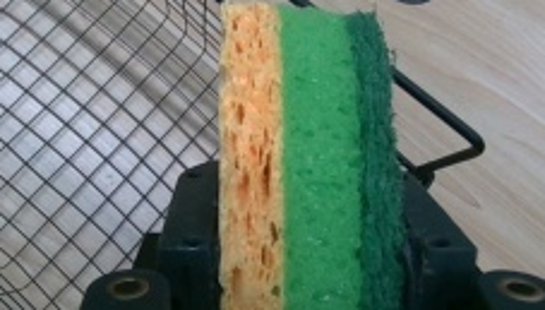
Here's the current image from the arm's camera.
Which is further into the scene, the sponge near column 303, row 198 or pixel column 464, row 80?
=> Pixel column 464, row 80.
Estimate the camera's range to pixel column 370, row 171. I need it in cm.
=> 7.6 centimetres.
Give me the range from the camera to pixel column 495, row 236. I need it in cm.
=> 29.0 centimetres.
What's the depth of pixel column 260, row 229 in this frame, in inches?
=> 2.9 inches.
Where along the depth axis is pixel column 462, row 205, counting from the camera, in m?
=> 0.291 metres.
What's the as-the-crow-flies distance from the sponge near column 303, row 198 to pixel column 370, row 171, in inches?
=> 0.4 inches.
